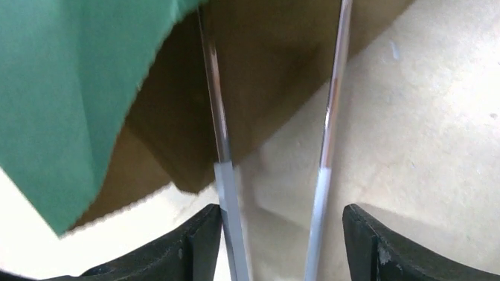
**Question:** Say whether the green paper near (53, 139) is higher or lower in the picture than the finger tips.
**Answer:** higher

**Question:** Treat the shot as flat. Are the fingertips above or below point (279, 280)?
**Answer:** above

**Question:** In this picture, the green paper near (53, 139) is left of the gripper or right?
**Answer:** left

